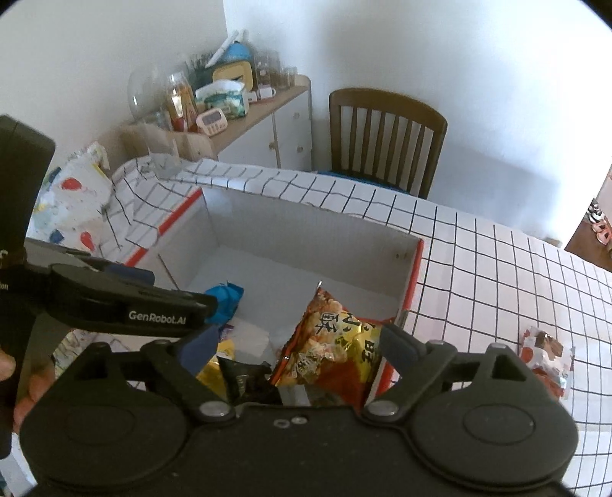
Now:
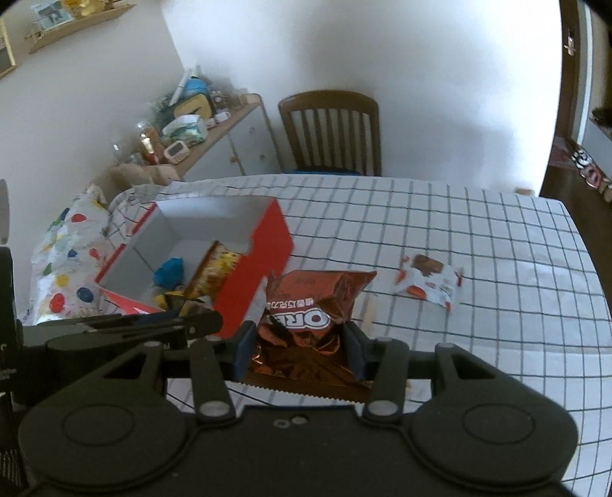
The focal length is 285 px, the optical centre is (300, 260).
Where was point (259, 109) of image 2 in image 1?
[306, 94]
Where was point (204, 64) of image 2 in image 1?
[252, 29]
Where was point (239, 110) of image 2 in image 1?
[284, 90]
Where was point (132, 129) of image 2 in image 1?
[159, 83]
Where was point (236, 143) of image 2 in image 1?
[278, 127]
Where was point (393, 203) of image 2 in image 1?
[500, 255]
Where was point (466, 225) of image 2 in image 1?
[564, 295]
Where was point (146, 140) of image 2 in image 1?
[176, 98]
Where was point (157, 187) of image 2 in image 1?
[181, 162]
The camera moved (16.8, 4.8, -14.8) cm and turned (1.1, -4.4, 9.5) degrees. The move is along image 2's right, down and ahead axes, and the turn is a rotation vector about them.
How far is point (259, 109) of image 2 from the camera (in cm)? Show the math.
Match in image 1: (306, 94)
Lens distortion: too large to triangulate
Depth by eye: about 109.3 cm
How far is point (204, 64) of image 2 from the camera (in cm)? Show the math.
Match in image 1: (252, 29)
Lens distortion: too large to triangulate
Depth by eye: about 100.0 cm
